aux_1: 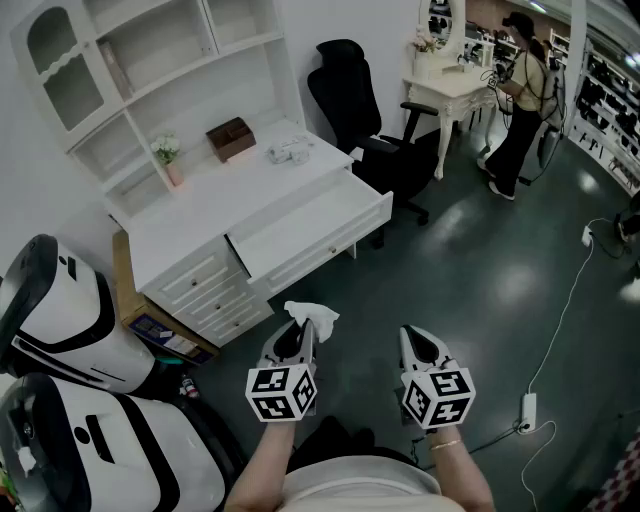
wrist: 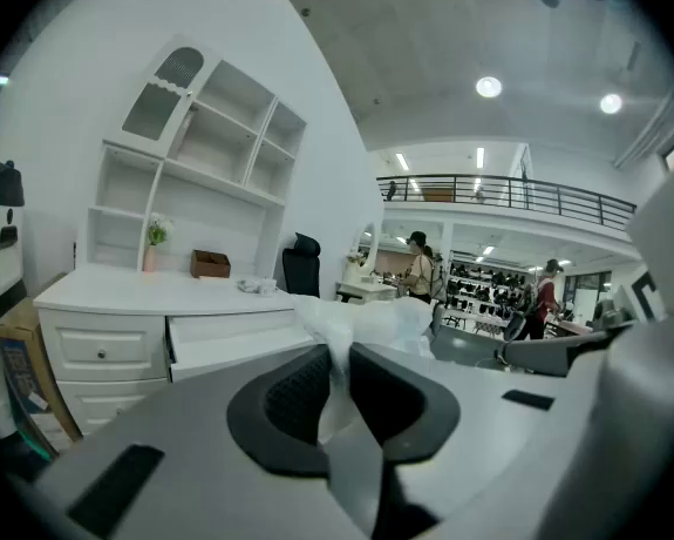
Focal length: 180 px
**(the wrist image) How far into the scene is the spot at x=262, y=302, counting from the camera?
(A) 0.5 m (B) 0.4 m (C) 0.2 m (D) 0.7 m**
(D) 0.7 m

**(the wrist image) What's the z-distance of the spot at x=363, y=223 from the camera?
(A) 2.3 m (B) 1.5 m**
(A) 2.3 m

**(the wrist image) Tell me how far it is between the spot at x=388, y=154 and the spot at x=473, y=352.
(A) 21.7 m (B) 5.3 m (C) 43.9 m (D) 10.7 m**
(B) 5.3 m

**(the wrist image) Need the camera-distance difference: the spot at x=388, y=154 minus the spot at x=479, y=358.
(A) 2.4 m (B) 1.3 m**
(A) 2.4 m

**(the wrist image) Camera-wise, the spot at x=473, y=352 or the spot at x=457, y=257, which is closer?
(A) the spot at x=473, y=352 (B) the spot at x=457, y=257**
(A) the spot at x=473, y=352

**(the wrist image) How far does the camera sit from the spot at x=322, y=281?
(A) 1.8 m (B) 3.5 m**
(A) 1.8 m

